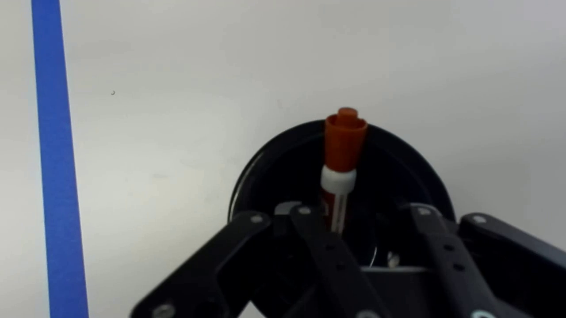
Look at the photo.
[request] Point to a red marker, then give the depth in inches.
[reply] [345, 147], 5.6 in
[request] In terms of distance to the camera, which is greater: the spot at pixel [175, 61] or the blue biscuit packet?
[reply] no blue biscuit packet in this image
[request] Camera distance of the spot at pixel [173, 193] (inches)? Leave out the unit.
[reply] 9.4
